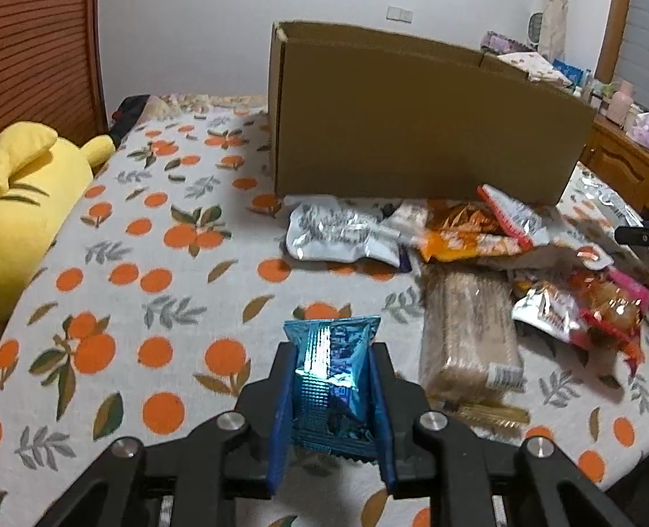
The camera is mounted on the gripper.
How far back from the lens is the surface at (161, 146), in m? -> Roughly 0.335 m.
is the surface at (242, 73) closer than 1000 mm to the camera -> Nope
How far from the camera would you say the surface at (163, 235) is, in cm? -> Looks like 22.7 cm.
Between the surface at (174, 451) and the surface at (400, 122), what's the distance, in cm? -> roughly 24.4 cm
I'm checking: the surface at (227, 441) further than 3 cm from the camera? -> Yep
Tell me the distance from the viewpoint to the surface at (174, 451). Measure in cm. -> Close to 6.6 cm.
